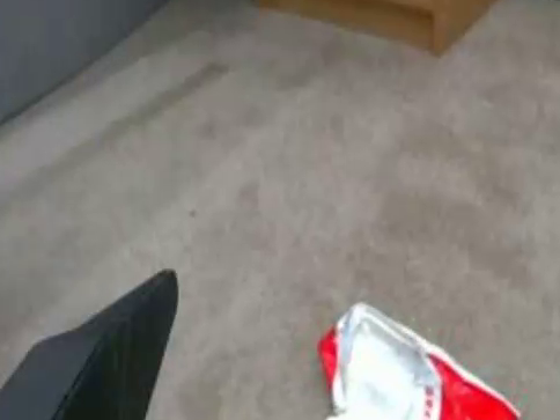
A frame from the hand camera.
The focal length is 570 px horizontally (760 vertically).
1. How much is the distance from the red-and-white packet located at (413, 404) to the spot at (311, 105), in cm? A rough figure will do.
48 cm
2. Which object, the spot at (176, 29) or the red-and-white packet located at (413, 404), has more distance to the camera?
The spot at (176, 29)
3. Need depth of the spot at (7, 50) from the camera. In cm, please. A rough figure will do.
86 cm
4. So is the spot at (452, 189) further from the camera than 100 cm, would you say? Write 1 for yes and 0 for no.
0
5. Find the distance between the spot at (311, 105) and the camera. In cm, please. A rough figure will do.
84 cm
